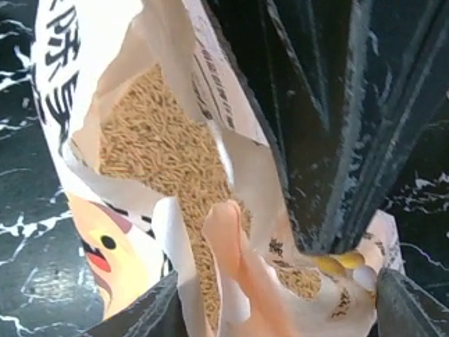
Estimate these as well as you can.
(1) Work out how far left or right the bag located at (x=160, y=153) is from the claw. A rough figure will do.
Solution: 3 cm to the left
